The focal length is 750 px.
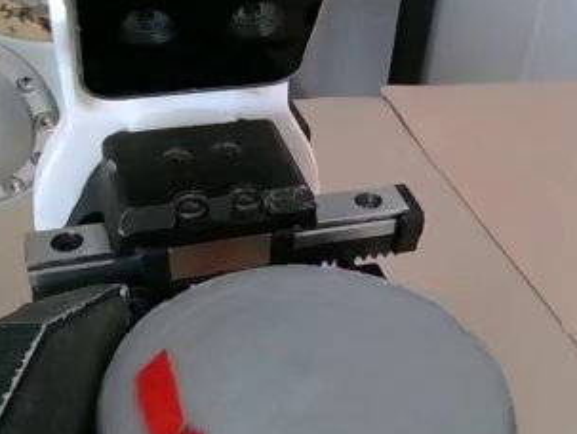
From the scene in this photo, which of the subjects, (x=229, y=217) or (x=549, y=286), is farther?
(x=549, y=286)

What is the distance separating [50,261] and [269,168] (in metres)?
0.042

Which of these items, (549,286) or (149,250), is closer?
(149,250)

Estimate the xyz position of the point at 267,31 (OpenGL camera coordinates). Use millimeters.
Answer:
(-4, 33, -134)

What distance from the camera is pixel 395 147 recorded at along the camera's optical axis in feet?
1.992

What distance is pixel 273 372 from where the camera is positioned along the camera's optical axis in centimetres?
8.0

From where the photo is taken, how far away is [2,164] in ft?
0.720

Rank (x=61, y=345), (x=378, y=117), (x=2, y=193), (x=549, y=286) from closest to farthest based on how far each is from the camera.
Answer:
1. (x=61, y=345)
2. (x=2, y=193)
3. (x=549, y=286)
4. (x=378, y=117)

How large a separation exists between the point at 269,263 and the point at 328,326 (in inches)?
2.14

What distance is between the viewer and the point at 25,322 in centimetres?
7.8

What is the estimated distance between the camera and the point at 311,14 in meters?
0.133

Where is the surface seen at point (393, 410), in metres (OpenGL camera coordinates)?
(0.012, -0.021, -0.082)

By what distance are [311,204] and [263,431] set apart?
0.066m

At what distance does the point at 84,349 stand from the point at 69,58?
0.068m

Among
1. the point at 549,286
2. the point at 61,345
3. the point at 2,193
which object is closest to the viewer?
the point at 61,345

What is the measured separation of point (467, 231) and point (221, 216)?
0.400 meters

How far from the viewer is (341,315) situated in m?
0.087

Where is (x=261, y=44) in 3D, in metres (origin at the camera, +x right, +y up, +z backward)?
(-0.005, 0.031, -0.137)

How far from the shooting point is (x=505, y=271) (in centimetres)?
47.0

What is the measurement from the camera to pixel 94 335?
88 mm

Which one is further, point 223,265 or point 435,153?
point 435,153

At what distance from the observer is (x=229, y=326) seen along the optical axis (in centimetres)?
8.6

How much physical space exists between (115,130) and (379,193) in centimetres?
5.3
